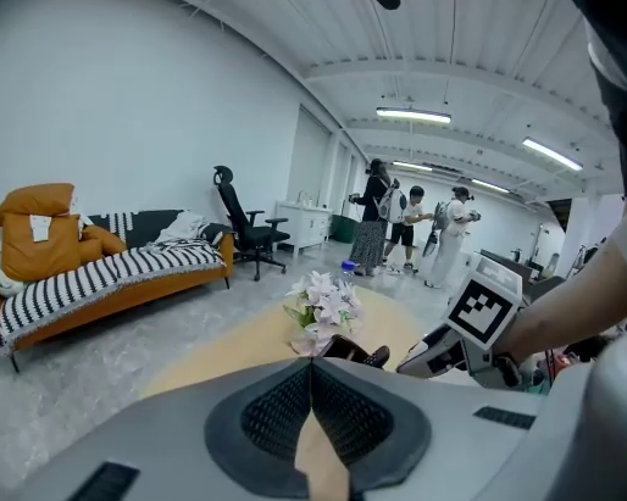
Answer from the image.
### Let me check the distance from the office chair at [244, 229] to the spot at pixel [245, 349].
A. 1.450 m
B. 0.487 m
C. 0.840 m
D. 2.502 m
A. 1.450 m

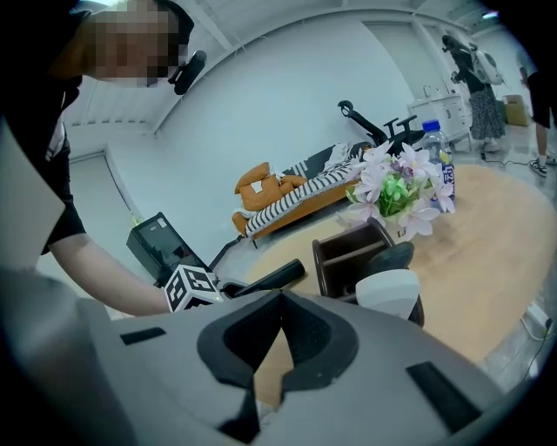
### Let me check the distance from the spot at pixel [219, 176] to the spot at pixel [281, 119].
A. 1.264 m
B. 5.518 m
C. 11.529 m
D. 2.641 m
A. 1.264 m

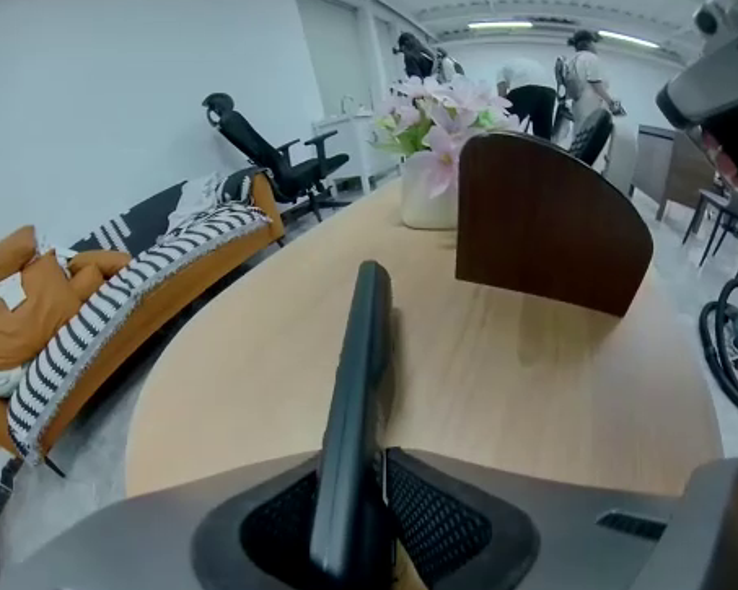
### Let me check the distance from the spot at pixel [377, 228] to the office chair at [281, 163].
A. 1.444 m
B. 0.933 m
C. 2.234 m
A. 1.444 m

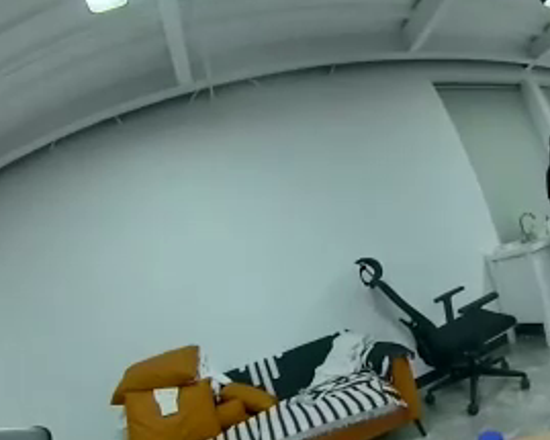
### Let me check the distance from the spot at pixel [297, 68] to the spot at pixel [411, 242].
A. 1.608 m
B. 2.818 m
A. 1.608 m

